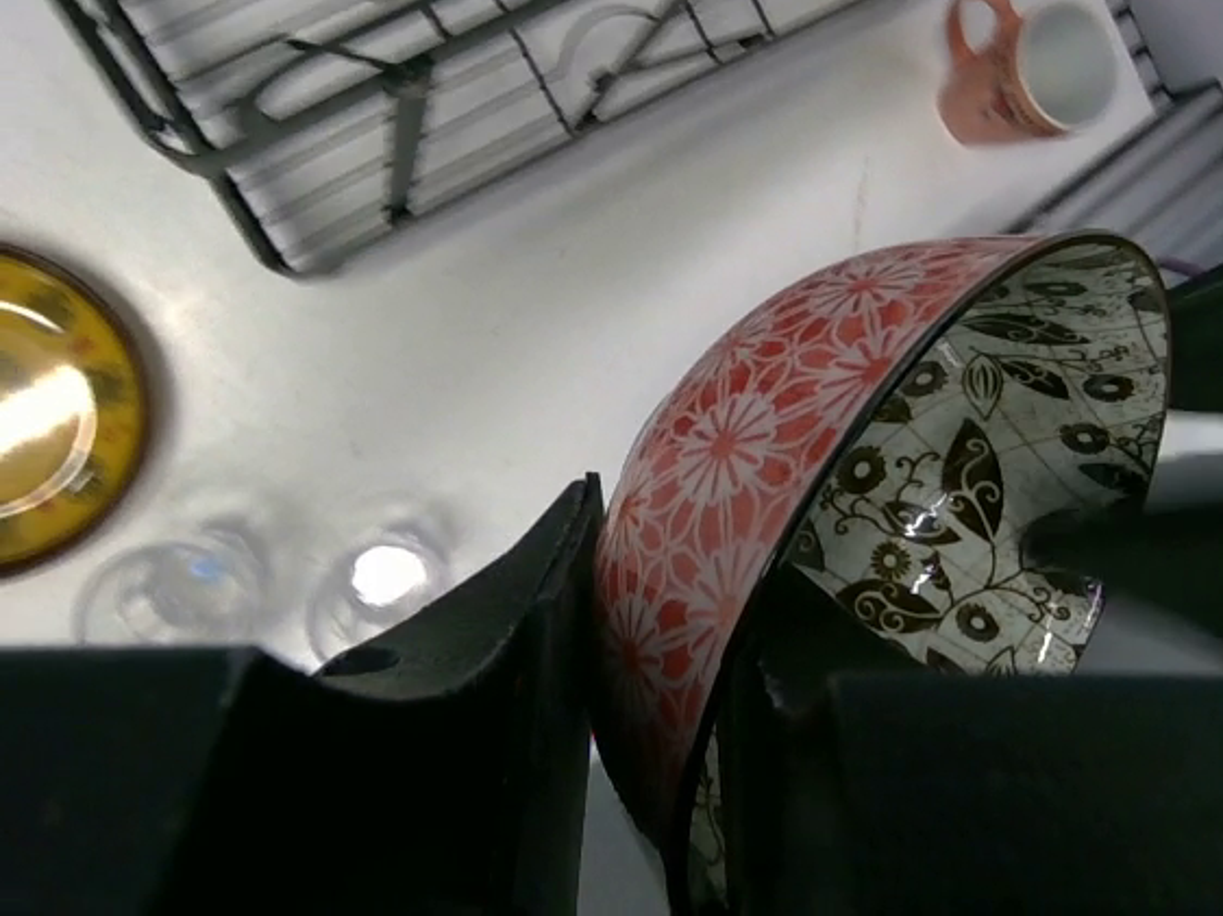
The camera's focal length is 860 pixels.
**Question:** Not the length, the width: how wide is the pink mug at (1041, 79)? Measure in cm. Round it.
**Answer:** 9 centimeters

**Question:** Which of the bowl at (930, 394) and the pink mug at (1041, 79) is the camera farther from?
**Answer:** the pink mug

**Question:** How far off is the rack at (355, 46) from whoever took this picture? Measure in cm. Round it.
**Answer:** 41 centimeters

